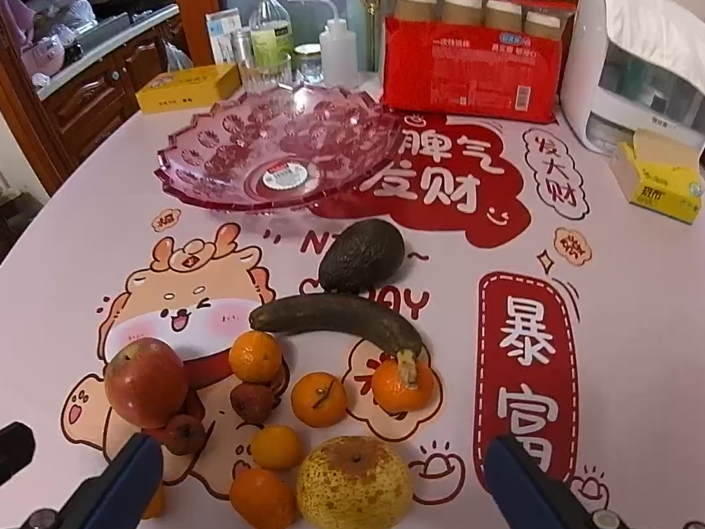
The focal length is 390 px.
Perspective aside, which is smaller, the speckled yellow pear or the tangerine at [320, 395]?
The tangerine
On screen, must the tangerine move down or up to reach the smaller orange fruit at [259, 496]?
Down
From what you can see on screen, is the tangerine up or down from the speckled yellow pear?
Up
